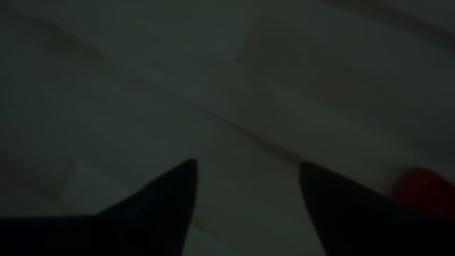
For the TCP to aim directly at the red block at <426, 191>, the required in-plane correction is one hundred twenty-seven millimetres right and forty-one millimetres down.
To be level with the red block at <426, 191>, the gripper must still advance thirty-nine millimetres.
